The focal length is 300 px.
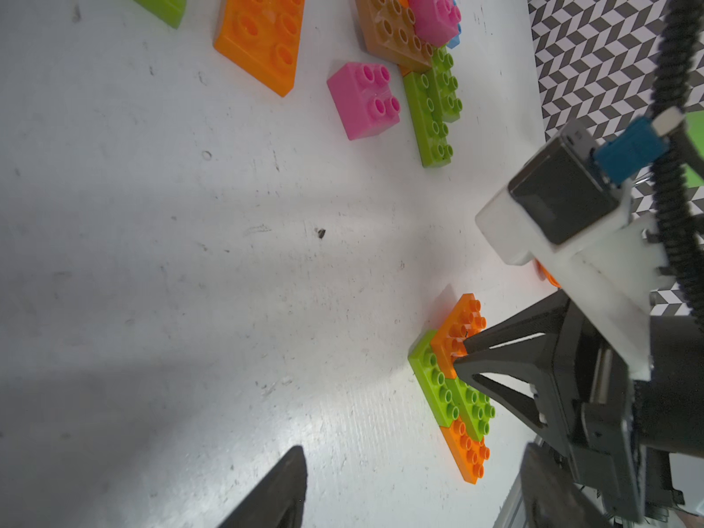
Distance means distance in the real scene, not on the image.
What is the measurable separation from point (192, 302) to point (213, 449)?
0.053 m

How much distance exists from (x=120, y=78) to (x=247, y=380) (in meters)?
0.111

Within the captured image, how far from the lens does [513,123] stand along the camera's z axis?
0.416m

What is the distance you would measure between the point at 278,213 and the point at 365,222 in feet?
0.190

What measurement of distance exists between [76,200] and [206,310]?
0.158 feet

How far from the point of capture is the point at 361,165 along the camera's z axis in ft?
0.634

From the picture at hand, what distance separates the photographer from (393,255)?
20.3 centimetres

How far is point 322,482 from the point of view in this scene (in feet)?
0.479

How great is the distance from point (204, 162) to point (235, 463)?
0.373 feet

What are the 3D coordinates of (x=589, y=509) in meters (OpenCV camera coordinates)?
(0.052, 0.051, 0.054)

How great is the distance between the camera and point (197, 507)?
114 mm

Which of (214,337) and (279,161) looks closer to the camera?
(214,337)

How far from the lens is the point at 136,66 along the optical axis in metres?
0.124

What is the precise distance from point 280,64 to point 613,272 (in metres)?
0.166

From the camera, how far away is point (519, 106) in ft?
1.450

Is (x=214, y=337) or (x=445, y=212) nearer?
(x=214, y=337)

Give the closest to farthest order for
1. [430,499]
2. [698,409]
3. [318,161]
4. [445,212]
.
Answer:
[698,409] → [318,161] → [430,499] → [445,212]

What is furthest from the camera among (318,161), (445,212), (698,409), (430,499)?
(445,212)

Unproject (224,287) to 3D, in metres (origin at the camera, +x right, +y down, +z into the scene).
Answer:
(-0.051, 0.010, 0.131)

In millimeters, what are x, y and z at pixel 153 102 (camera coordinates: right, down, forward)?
(-70, -54, 125)

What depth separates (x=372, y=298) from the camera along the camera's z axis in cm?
18.5

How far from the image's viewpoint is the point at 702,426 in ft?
0.295

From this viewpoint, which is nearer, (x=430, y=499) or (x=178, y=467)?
(x=178, y=467)
